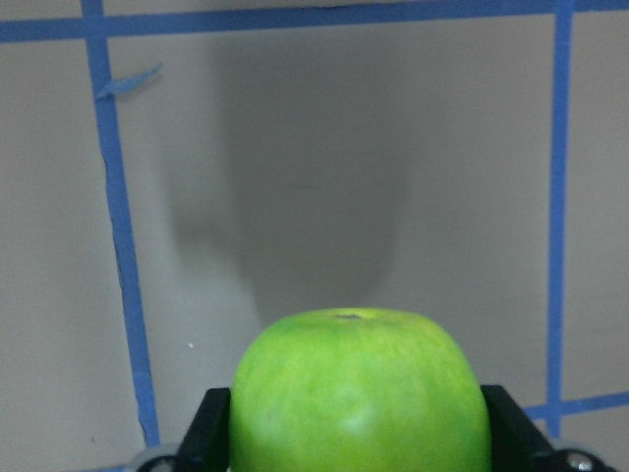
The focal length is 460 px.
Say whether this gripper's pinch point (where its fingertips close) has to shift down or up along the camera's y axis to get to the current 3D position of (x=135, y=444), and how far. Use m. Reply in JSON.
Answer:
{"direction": "down", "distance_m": 0.049}

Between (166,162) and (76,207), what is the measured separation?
4.7cm

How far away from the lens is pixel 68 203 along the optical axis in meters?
0.214

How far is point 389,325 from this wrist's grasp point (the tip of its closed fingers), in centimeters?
2.9

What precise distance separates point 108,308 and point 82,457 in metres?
0.081

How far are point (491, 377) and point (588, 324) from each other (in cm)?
6.2

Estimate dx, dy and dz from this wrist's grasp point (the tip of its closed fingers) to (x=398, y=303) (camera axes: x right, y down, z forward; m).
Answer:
(0.030, -0.023, 0.079)

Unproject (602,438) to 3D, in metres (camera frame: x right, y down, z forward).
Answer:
(0.166, 0.117, 0.264)

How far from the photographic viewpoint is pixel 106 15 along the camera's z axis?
206 mm

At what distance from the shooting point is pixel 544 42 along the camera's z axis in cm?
22.8

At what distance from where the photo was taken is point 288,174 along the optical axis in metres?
0.224

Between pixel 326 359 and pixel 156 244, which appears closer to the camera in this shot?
pixel 326 359

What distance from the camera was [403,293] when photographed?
0.784 ft

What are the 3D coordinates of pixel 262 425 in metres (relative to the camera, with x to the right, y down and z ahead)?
(-0.016, 0.054, 0.131)

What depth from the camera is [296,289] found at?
23.2 cm

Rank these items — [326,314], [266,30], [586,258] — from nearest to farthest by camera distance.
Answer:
[326,314] → [266,30] → [586,258]

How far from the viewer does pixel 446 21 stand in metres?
0.222

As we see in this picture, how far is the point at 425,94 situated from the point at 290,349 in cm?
14.6

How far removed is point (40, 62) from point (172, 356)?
150 millimetres

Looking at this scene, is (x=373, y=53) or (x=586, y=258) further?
(x=586, y=258)

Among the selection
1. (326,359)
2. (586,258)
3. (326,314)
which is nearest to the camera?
(326,359)

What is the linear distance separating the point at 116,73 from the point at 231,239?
0.304 ft

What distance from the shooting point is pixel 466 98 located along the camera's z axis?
22.8cm

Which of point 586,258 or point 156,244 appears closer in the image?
point 156,244

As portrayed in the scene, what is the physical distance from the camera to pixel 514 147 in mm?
234

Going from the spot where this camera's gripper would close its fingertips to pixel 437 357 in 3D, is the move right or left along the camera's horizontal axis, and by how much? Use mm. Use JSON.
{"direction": "right", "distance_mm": 26}

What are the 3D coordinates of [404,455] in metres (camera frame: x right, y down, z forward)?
(0.023, 0.058, 0.121)
